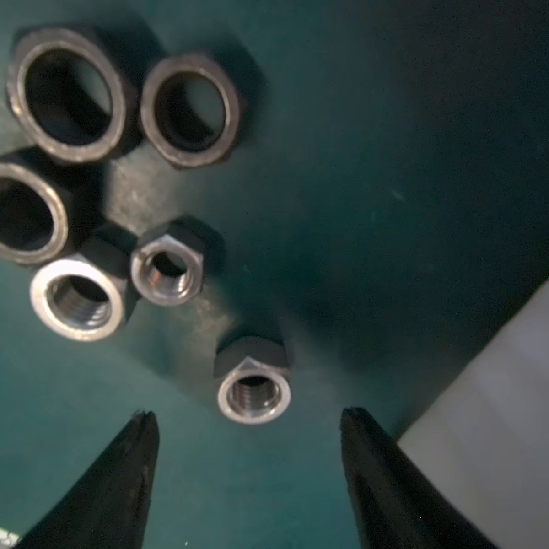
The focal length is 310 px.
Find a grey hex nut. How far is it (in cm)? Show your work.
Position in the image: (82, 294)
Edges: (42, 320), (126, 271)
Apparent size = √((126 - 42)² + (320 - 271)²) = 97 px
Real size ≈ 2.6 cm
Distance = focal length × real size / apparent size = 310 × 2.6 / 97 = 8.3 cm
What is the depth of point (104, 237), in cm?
8.5
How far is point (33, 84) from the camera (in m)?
0.06
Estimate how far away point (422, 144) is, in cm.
7.8
